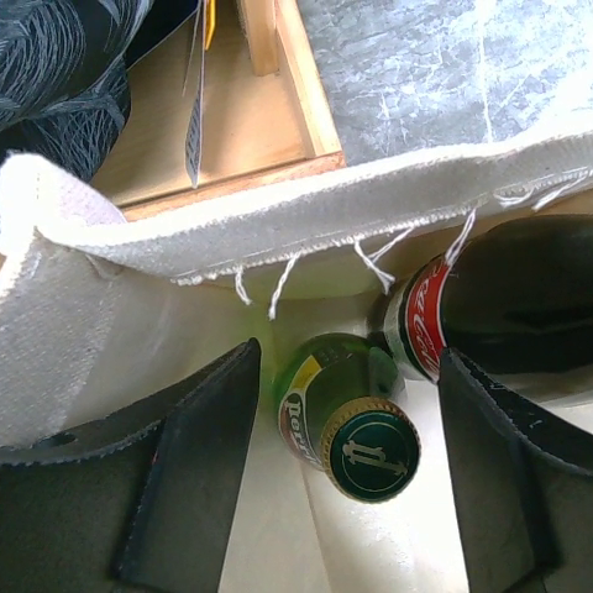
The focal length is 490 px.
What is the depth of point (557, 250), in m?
0.114
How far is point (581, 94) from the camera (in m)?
0.363
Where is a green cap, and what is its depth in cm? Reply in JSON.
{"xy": [371, 439], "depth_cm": 13.3}
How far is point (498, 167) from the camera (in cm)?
7.8
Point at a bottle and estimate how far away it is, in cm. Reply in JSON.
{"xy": [342, 425], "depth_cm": 13.3}
